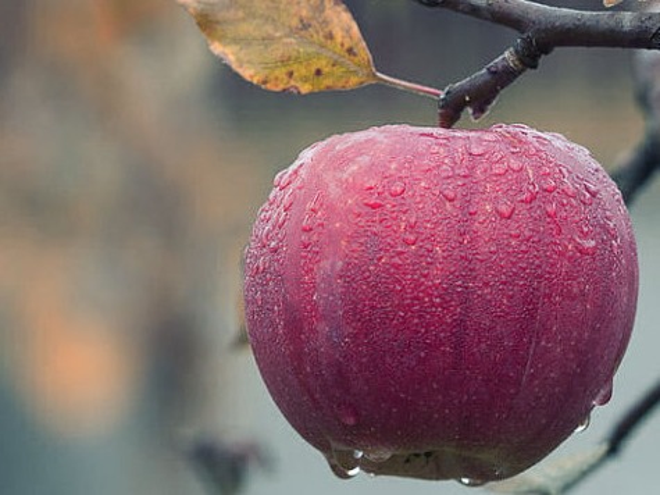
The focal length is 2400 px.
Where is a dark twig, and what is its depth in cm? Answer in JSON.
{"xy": [488, 82], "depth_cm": 47.7}
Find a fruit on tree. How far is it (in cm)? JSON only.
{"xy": [439, 298], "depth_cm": 46.8}
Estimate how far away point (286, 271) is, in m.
0.481
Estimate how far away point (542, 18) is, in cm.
46.2
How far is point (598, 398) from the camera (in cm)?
49.0
